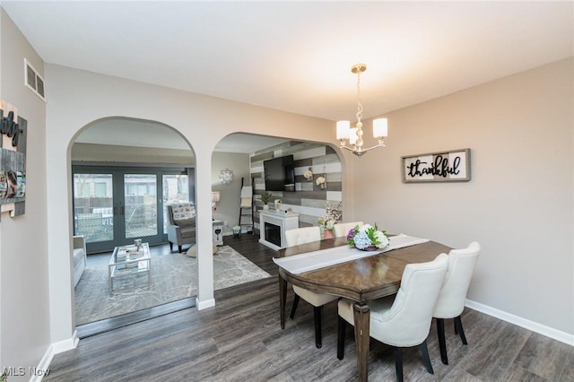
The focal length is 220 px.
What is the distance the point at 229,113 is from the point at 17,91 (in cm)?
176

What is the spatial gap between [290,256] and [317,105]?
2092 mm

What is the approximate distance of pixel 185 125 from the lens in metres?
2.59

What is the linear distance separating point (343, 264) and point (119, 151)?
581cm

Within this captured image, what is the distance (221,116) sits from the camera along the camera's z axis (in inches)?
111

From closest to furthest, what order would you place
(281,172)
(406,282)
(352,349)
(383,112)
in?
(406,282) → (352,349) → (383,112) → (281,172)

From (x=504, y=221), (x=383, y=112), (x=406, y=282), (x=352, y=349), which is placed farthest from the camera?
(x=383, y=112)

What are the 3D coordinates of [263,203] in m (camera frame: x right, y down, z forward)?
(-0.67, 0.34, 6.27)

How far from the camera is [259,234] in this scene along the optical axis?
6445mm

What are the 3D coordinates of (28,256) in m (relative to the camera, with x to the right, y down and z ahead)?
(-1.90, 0.49, 1.65)

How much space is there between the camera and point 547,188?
2129 millimetres

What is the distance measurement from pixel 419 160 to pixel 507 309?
1.89 m

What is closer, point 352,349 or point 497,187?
point 352,349

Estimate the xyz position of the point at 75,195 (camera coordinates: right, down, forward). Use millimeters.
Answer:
(-4707, 90, 4988)

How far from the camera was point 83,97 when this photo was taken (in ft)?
6.91

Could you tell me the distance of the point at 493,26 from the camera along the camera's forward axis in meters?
1.59

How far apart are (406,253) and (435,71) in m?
1.81

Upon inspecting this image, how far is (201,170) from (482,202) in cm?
326

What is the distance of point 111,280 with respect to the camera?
3.10m

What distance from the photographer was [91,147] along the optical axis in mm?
5023

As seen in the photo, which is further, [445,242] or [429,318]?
[445,242]

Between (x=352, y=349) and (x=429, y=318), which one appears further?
(x=352, y=349)

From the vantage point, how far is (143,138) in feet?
15.8
